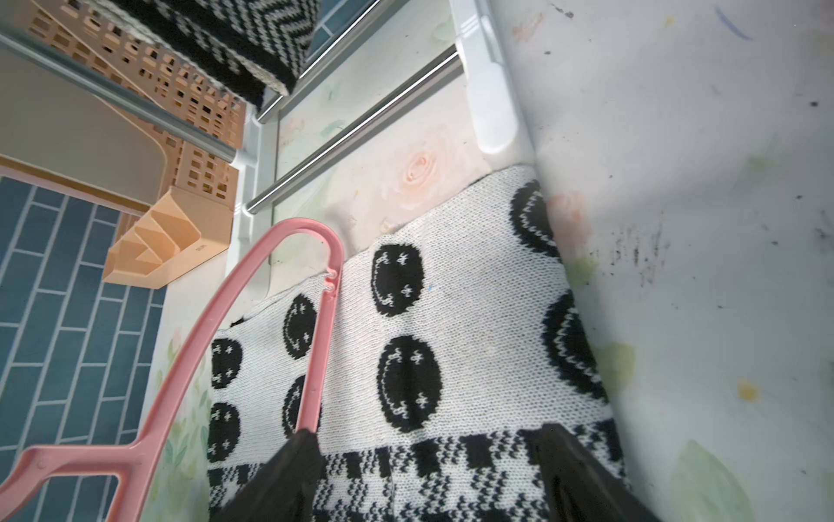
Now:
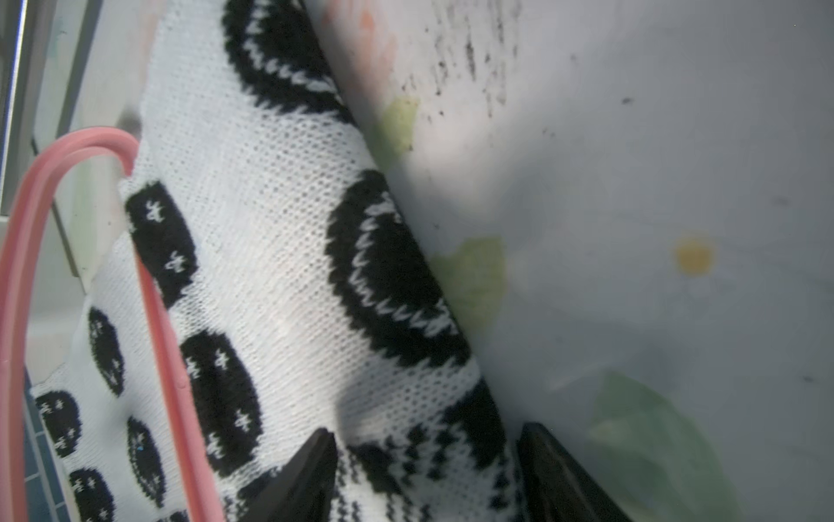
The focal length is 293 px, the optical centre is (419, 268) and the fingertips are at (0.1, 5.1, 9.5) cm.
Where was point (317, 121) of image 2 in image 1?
[550, 260]
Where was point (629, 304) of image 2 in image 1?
[707, 405]
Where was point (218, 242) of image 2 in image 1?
[448, 291]
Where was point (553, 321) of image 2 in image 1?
[661, 401]
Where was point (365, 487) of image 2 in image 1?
[520, 461]
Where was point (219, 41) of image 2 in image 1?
[507, 209]
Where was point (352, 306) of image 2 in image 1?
[552, 353]
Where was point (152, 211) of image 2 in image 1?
[401, 258]
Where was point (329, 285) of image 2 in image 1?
[540, 338]
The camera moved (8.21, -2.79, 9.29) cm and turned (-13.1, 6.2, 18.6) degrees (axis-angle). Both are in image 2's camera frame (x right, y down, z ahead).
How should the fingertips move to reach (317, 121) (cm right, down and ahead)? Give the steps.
Match in image 1: (550, 260)
Lens distortion: small
Without the rotation = (550, 260) rotated by (13.1, -6.2, -18.6) degrees = (499, 157)
Shift in x = 499 - 317 = 182 px
Pixels from centre = 499 - 419 = 80 px
Depth = (focal length * move right - pixels from centre * move ahead) / shift = (293 * 8.21 - 80 * 9.29) / 182 = (2405.53 - 743.2) / 182 = 1662.33 / 182 = 9.1 cm
Right of the camera: about -3.2 cm
Down from the camera: about -4.3 cm
Offset = (right, down, depth) - fingertips = (-3.2, -4.3, 9.1) - (0.1, 5.1, 9.5) = (-3.3, -9.4, -0.4) cm
Between the fingers? no
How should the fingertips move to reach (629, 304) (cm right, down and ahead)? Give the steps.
Match in image 1: (707, 405)
Lens distortion: small, but non-square pixels can throw off triangulation
Depth: about 7.8 cm
Right of the camera = (x - centre x) * depth / focal length = (629 - 419) * 7.8 / 293 = 5.6 cm
Down from the camera = (y - centre y) * depth / focal length = (304 - 268) * 7.8 / 293 = 1.0 cm
Offset = (right, down, depth) - fingertips = (5.6, 1.0, 7.8) - (0.1, 5.1, 9.5) = (5.5, -4.1, -1.7) cm
Between the fingers? no
